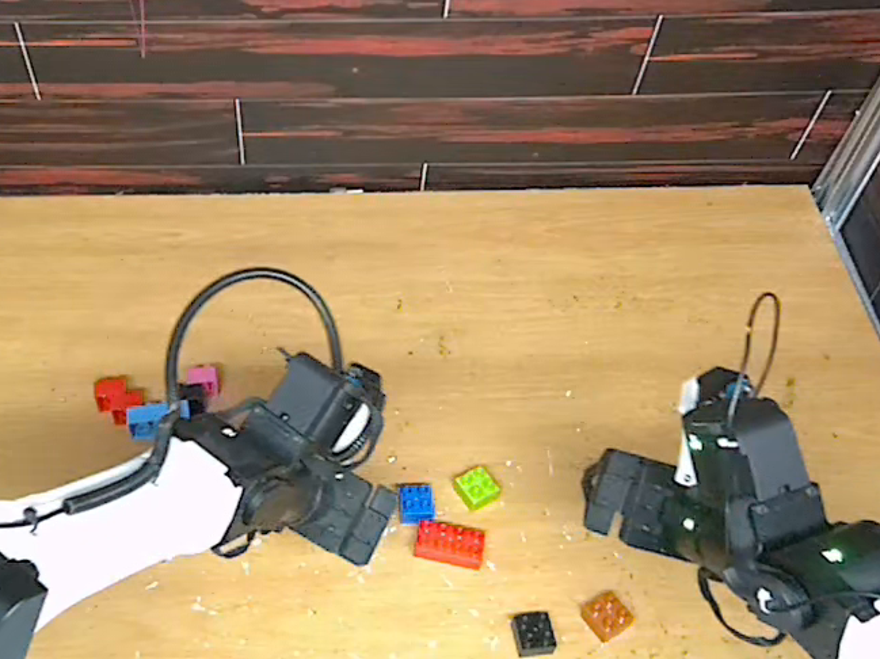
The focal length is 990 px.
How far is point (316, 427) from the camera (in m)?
0.717
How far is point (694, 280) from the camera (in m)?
1.159
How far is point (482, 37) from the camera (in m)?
1.057
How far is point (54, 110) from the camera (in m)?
1.140
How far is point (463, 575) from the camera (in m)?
0.924
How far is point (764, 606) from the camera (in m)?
0.594
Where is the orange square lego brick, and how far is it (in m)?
(604, 614), 0.890 m
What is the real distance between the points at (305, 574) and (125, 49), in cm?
57.5
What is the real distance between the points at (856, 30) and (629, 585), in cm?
64.0
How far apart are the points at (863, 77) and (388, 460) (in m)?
0.689
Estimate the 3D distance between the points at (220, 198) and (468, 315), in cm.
34.9
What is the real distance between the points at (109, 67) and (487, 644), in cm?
71.0
